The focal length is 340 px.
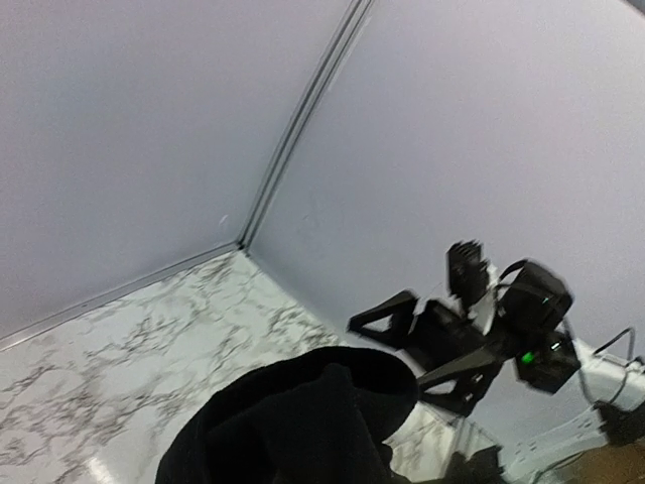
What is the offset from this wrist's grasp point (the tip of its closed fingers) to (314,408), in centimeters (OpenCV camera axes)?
(-0.6, 0.7, 2.5)

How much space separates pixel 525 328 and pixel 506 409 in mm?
519

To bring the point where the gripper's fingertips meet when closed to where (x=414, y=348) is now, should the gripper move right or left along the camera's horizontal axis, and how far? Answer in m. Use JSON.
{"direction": "right", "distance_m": 0.092}

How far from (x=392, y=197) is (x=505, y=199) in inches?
8.99

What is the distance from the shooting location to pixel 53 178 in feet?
1.125

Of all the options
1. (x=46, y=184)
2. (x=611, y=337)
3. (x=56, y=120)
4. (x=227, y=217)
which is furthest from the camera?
(x=227, y=217)

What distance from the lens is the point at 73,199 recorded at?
1.278 ft

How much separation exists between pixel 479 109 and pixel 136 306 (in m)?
0.739

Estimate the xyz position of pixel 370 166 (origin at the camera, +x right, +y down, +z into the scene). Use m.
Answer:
(0.086, -0.170, 0.689)

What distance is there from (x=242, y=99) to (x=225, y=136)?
77 mm

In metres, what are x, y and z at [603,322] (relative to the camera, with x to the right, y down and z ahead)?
(0.554, 0.148, 0.522)

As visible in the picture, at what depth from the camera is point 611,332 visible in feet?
1.697

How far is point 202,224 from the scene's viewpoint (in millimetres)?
710

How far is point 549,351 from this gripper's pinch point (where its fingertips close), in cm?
34.1

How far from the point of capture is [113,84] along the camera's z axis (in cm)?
33.6

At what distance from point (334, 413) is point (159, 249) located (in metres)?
0.626

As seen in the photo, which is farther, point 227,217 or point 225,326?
point 227,217

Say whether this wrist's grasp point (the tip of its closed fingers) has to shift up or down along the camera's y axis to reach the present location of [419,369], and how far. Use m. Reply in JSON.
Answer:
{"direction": "down", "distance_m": 0.073}

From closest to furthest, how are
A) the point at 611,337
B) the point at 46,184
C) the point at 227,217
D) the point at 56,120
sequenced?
the point at 56,120 < the point at 46,184 < the point at 611,337 < the point at 227,217

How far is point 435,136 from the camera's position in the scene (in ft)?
1.976

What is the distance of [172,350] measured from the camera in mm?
547

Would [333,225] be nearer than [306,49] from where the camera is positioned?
No

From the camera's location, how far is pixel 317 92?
68.4 centimetres

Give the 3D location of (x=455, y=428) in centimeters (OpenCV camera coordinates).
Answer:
(30.0, 42.5, 69.5)

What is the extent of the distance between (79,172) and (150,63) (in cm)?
17.8

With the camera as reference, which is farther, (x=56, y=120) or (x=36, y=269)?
(x=36, y=269)

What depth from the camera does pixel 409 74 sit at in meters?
0.589
